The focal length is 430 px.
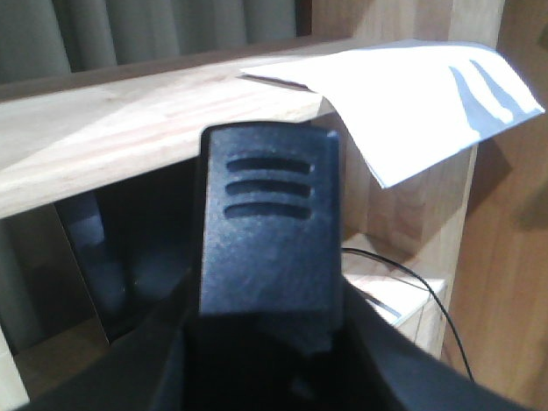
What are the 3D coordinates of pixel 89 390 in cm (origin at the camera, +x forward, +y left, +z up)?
(6.2, 2.6, -2.6)

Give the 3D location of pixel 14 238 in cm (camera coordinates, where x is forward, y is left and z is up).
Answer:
(58.6, 35.4, -4.5)

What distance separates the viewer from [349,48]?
0.554m

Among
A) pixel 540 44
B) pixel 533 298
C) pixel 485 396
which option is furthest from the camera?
pixel 533 298

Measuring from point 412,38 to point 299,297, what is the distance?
23.35 inches

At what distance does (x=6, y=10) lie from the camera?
0.484m

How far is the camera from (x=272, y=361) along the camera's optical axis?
7.9 centimetres

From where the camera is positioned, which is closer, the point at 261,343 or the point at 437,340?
the point at 261,343

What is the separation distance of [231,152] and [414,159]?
0.300m

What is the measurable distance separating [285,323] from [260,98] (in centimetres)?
29.1

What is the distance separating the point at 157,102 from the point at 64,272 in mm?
411

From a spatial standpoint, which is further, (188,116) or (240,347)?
(188,116)

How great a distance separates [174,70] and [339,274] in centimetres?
43.2

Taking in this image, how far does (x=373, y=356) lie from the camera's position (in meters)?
0.072

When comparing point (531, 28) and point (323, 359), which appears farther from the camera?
point (531, 28)

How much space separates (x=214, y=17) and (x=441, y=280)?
1.786 ft

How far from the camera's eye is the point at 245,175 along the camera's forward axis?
85 mm

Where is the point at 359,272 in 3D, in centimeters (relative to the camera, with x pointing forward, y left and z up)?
(69.1, -13.4, -10.6)

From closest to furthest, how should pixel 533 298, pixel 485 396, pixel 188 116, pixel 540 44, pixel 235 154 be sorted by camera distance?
1. pixel 485 396
2. pixel 235 154
3. pixel 188 116
4. pixel 540 44
5. pixel 533 298

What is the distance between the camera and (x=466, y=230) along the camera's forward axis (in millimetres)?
691

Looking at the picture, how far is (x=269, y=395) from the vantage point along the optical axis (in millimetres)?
78

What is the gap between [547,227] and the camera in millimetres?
639

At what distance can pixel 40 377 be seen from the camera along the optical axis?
53.3cm
